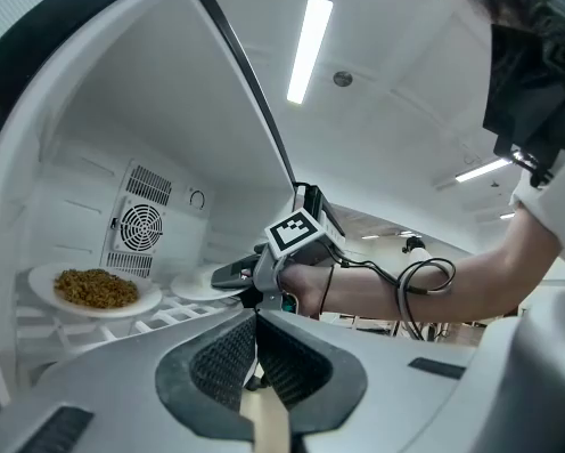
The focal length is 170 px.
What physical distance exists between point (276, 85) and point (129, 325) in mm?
3108

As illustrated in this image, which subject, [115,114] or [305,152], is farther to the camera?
[305,152]

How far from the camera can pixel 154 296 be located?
156 mm

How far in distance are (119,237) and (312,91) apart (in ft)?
10.108

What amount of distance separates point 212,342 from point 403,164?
440.8 cm

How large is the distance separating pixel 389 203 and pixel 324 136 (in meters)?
1.769

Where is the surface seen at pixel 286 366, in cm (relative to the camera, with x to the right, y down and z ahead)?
(0.5, 7.1, 7.5)

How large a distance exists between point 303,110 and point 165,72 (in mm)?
3188

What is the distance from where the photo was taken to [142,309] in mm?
119

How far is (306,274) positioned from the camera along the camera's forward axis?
19.8 cm

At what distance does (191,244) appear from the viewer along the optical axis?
0.360 metres

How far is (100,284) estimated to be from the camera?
110mm

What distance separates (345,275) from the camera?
19.5cm

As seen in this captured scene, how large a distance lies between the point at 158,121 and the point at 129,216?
0.154 meters

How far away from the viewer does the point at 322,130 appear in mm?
2839

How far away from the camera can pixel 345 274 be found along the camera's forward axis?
196 millimetres

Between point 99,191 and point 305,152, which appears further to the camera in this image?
point 305,152

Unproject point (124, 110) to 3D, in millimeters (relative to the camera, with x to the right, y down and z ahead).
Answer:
(-182, -142, 127)

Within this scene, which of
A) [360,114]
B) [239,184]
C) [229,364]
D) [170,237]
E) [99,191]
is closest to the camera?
[229,364]

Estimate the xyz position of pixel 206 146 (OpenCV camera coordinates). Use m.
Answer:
(-0.108, -0.118, 0.221)

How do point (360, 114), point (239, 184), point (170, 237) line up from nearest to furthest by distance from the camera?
1. point (170, 237)
2. point (239, 184)
3. point (360, 114)

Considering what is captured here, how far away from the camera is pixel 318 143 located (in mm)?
2813

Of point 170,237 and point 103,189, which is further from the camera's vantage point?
point 170,237
